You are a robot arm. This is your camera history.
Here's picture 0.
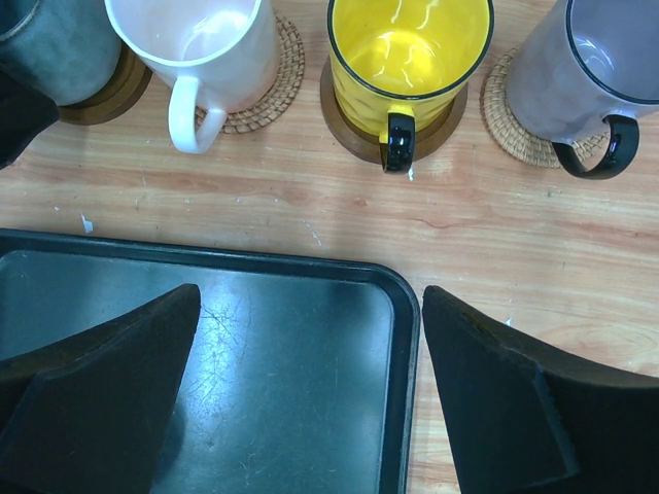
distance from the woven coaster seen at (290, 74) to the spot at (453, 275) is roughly 19.5 cm
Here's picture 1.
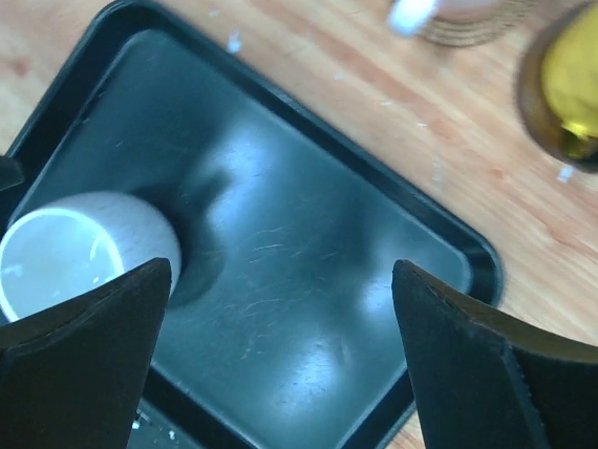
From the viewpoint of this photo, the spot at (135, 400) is 11.8 cm away.
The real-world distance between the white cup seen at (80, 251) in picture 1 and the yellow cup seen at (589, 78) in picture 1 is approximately 32.2 cm.
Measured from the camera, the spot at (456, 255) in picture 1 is 28.9 cm away.
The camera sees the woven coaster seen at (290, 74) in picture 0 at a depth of 30.4 cm.
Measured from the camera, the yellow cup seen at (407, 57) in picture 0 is 29.1 cm away.
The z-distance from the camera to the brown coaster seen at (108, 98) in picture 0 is 30.0 cm.
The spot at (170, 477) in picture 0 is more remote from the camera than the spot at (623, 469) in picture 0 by 24.4 cm.
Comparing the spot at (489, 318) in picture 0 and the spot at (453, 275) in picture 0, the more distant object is the spot at (453, 275) in picture 0.
